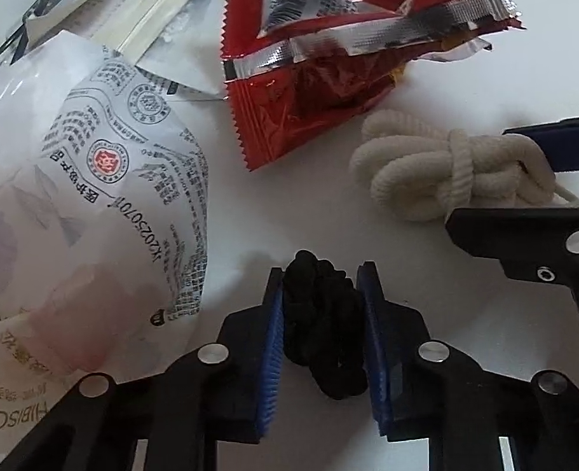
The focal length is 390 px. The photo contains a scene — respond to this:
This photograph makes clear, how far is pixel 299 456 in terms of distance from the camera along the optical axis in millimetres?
113

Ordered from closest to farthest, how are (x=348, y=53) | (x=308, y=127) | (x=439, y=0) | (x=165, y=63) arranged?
1. (x=439, y=0)
2. (x=348, y=53)
3. (x=308, y=127)
4. (x=165, y=63)

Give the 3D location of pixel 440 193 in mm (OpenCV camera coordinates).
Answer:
(48, -13, 118)

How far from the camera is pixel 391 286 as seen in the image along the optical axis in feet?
0.423

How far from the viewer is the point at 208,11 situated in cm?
18.7

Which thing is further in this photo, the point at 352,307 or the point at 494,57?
the point at 494,57

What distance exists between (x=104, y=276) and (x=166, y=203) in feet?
0.089

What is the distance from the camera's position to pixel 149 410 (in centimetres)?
7.2

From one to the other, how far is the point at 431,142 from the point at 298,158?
0.053 meters

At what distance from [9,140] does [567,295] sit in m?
0.195

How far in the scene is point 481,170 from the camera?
0.112 metres

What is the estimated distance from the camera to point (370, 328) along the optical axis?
0.093 meters

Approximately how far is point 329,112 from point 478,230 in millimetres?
72

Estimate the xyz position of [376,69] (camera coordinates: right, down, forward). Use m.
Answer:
(0.030, -0.057, 0.125)

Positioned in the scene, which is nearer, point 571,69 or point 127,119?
point 127,119

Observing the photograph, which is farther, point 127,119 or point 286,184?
point 286,184

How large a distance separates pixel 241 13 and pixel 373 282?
11.1 centimetres

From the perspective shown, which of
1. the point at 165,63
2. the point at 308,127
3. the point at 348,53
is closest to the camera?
the point at 348,53

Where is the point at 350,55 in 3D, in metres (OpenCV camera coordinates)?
(0.021, -0.063, 0.127)

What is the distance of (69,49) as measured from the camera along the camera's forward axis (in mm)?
109

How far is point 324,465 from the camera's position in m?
0.111

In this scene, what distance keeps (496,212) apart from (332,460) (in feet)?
0.301

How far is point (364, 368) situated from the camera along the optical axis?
0.356ft
